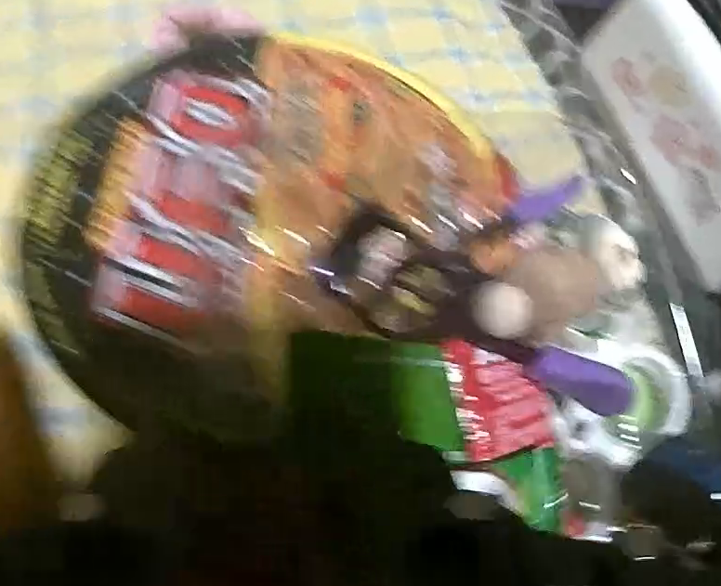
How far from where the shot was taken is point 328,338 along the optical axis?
0.499 ft

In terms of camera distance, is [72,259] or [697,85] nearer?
[72,259]

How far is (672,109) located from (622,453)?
0.592 ft

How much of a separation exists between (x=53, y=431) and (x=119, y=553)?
134 mm

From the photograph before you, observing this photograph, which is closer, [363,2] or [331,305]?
[331,305]

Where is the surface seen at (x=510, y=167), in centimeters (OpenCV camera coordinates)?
(5.3, -4.2, 19.0)

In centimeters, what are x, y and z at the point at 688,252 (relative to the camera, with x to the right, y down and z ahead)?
(18.3, -1.9, 27.9)

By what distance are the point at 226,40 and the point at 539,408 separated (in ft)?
0.57

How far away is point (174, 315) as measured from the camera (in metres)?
0.15

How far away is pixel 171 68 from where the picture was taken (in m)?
0.20

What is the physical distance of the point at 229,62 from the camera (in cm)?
20.0

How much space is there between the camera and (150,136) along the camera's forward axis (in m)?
0.18

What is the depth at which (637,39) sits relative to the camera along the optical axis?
0.27 m

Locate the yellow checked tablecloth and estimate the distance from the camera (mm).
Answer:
(6, 5), 232 mm

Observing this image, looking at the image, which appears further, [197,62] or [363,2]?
[363,2]

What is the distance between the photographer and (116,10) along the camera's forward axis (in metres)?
0.25

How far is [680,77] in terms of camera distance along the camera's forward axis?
25.0 centimetres

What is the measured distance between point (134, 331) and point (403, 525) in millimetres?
99
